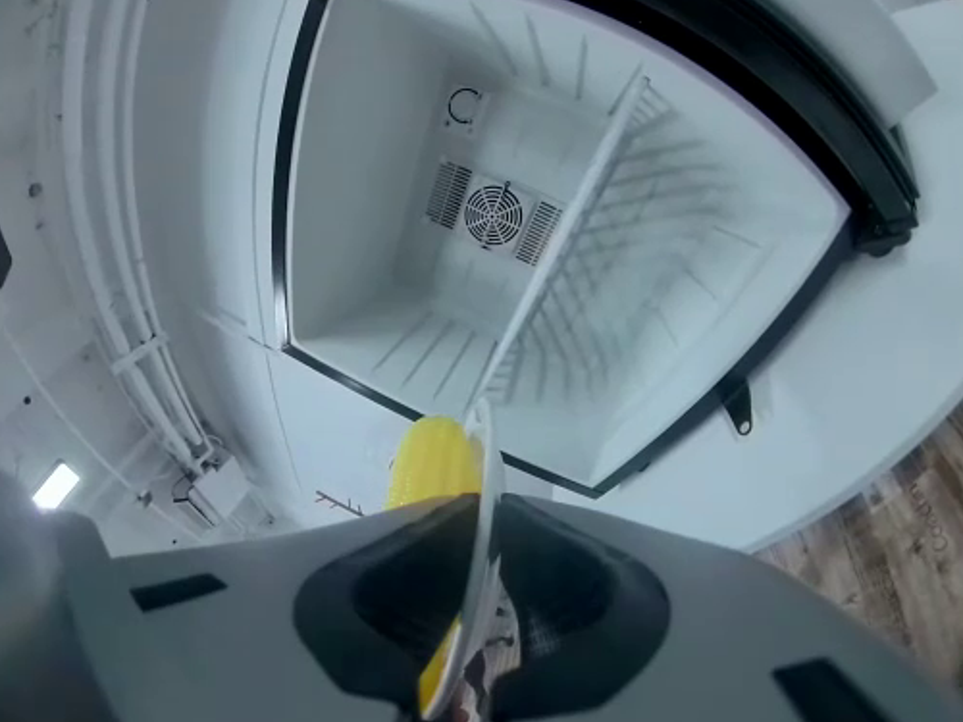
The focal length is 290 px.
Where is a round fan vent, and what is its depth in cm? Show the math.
Pixel: (494, 210)
Opposite edges: (493, 185), (493, 245)
Size in pixels = 245 - 185 = 60 px
Physical size: about 8.2 cm
Depth = focal length * physical size / size in pixels = 290 * 8.2 / 60 = 39.6 cm
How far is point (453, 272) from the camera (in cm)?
44.9
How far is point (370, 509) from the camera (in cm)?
225.7
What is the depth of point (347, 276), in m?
0.356
